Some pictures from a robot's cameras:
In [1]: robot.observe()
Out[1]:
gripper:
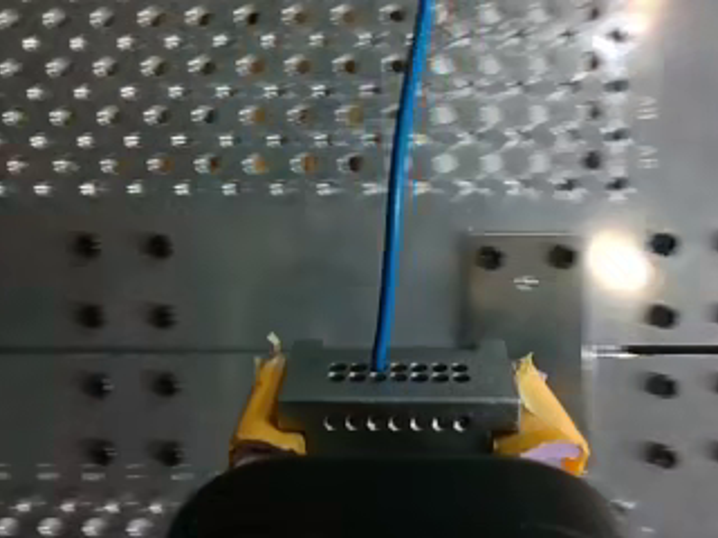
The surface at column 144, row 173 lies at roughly 29 cm from the camera.
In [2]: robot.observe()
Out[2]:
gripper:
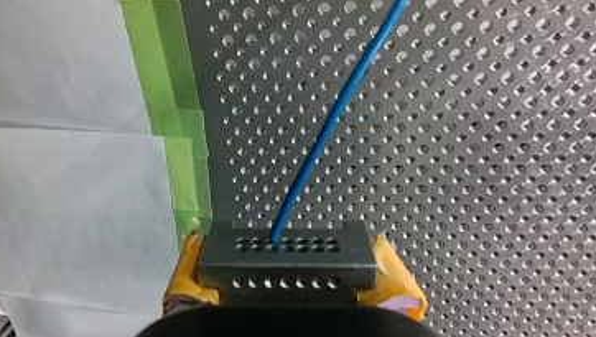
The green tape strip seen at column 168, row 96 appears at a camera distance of 44 cm.
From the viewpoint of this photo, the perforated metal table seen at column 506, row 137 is 42 cm away.
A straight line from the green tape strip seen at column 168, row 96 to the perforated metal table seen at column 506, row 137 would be 29 cm long.
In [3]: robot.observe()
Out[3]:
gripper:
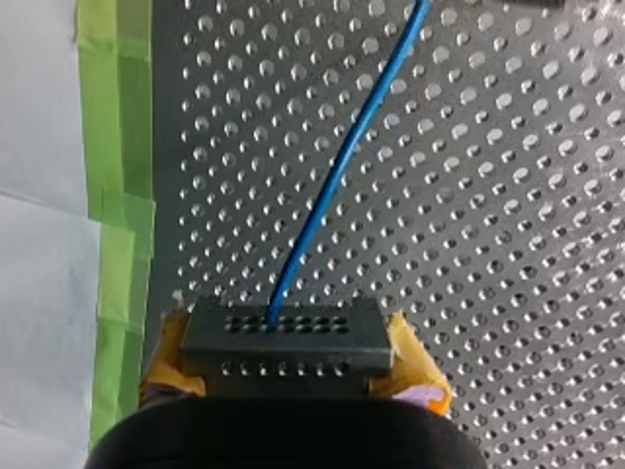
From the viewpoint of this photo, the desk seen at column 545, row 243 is 37 cm away.
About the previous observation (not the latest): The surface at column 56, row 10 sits 42 cm from the camera.
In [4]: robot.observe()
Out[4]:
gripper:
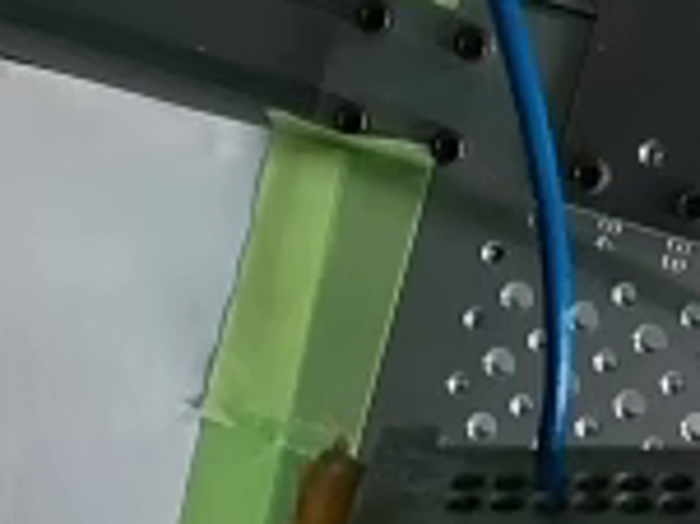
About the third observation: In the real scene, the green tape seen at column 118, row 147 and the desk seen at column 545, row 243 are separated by 28 cm, point to point.
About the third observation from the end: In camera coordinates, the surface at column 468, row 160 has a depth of 43 cm.
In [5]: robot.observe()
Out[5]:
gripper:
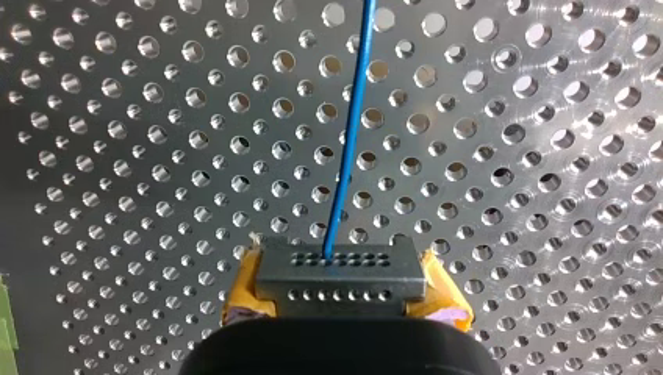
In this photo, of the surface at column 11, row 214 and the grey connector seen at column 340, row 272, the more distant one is the surface at column 11, row 214.
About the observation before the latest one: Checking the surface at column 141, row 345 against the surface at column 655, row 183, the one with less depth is the surface at column 655, row 183.
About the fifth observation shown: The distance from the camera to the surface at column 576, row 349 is 25 cm.
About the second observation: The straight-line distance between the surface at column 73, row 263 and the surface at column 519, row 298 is 48 cm.
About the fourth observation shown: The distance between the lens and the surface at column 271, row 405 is 43 cm.
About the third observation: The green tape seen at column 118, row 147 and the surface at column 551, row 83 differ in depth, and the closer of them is the surface at column 551, row 83.
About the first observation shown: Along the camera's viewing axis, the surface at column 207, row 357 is 29 cm out.
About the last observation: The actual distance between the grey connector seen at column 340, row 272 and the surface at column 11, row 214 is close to 23 cm.
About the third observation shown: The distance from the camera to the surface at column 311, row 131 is 37 cm.
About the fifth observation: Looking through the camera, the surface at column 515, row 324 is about 25 cm away.
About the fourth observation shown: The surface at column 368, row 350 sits 41 cm from the camera.
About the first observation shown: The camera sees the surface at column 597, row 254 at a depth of 28 cm.
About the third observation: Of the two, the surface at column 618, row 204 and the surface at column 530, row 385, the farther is the surface at column 530, row 385.
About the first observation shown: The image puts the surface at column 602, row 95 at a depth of 28 cm.
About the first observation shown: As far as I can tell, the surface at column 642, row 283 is 28 cm from the camera.
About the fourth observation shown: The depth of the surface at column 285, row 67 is 42 cm.
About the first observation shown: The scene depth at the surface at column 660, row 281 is 28 cm.
